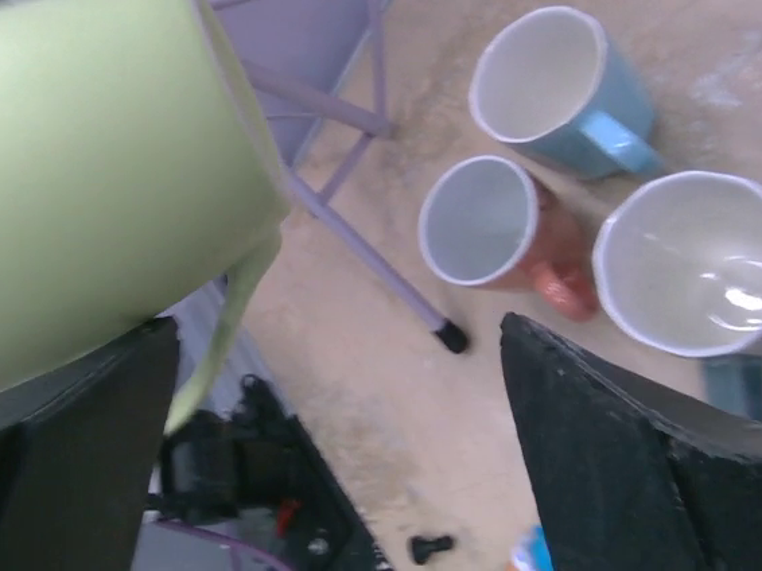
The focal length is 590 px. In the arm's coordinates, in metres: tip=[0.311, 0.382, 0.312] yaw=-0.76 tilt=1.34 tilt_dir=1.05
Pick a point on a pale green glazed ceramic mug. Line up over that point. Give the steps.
Pale green glazed ceramic mug: at (19, 166)
Spot straight below the gripper: (695, 447)
Error right in the image ≈ 0.000 m
Error up in the image ≈ 0.021 m
Image right, in the arm's axes = (cos(yaw), sin(yaw)) = (cos(-0.76), sin(-0.76)) = (0.725, -0.689)
Image up, in the arm's axes = (-sin(yaw), cos(yaw)) = (0.689, 0.725)
Move = error right × image right + error up × image up = 0.000 × (0.725, -0.689) + 0.021 × (0.689, 0.725) = (0.014, 0.015) m
Goal = tip + move = (0.311, 0.382) + (0.014, 0.015) = (0.325, 0.397) m
Length of the move = √(0.014² + 0.015²) = 0.021 m
Lined up already (within 0.02 m)? 0.021 ≥ 0.02, so no
